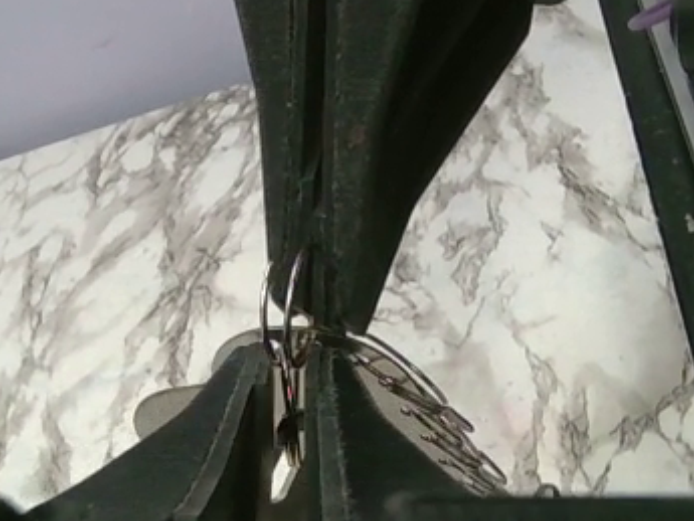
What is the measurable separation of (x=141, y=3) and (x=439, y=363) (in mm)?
495

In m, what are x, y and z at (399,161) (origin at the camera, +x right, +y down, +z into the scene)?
(0.010, -0.018, 0.147)

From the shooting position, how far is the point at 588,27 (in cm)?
62.0

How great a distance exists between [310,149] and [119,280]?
0.528 metres

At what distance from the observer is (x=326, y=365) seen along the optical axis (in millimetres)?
132

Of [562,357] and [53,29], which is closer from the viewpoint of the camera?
[562,357]

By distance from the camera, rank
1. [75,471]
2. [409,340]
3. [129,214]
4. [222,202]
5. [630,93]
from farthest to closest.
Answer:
[129,214] > [222,202] > [630,93] > [75,471] > [409,340]

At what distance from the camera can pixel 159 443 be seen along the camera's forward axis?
0.095 m

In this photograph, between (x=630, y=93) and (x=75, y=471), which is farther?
(x=630, y=93)

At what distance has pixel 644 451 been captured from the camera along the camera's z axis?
377mm

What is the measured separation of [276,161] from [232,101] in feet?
2.112

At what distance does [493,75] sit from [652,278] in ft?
1.025

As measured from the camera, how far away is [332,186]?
5.30 inches

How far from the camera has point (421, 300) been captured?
0.494 m

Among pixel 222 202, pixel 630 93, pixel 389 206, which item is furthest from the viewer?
pixel 222 202

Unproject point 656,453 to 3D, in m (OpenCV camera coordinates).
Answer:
(0.146, 0.091, 0.374)

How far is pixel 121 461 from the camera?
90mm

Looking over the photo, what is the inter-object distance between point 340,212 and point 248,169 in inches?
21.34

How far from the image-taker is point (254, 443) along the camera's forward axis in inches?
4.69

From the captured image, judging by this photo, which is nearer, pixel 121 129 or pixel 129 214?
pixel 129 214

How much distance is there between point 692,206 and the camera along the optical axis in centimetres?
47.1

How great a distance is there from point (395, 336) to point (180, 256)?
21.9 centimetres

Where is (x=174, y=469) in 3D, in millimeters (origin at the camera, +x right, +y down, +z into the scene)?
(-19, 23, 86)
